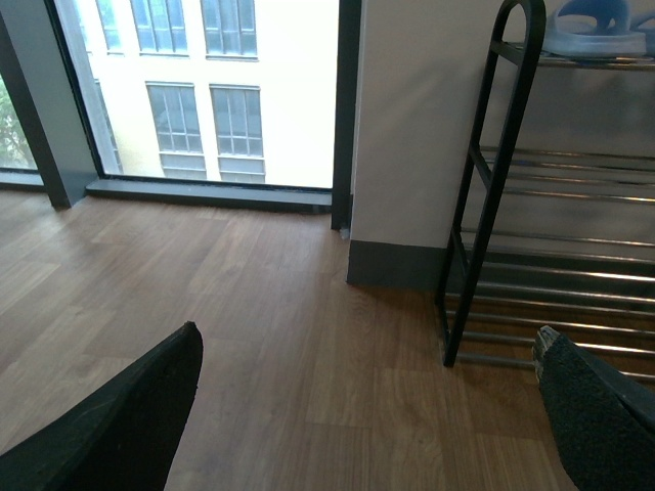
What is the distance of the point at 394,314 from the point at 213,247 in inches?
20.18

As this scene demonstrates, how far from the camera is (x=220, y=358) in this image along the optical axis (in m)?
0.76

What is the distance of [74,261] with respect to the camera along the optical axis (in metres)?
1.02

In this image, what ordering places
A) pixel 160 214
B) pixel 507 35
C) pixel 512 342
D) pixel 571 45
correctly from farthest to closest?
pixel 160 214 → pixel 512 342 → pixel 507 35 → pixel 571 45

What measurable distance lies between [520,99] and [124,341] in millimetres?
781

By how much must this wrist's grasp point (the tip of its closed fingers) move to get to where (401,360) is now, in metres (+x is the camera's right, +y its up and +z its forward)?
(0.129, -0.183, 0.647)

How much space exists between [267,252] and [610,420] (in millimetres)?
1001

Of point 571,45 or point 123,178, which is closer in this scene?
point 571,45

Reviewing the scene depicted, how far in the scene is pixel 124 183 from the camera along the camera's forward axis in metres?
1.38

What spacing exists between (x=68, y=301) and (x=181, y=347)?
3.198 ft

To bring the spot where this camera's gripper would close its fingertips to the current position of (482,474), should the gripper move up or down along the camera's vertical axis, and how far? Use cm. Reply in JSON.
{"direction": "down", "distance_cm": 29.9}

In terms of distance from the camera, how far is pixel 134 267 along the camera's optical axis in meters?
1.00

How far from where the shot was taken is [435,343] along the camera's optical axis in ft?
2.57

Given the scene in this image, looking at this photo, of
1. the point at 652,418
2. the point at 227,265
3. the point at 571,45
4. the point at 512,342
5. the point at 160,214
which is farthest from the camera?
the point at 160,214

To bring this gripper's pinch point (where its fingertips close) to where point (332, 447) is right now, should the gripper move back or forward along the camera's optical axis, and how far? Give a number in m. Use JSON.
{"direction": "forward", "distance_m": 0.510}

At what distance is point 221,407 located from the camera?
0.67 m

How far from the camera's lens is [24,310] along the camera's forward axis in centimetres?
86.9

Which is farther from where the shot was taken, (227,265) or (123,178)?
(123,178)

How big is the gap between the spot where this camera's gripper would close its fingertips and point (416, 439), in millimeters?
598

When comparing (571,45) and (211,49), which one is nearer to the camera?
(571,45)

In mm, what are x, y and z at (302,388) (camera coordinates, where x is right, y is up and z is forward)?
(-41, -239, 700)

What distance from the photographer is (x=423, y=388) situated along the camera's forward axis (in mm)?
698

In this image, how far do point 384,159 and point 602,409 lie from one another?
2.425 ft

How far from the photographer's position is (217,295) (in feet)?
2.98

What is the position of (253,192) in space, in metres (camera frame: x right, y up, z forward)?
(-0.237, 0.183, 1.325)

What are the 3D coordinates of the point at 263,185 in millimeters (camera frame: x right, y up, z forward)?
(-210, 213, 1368)

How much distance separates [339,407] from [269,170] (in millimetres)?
886
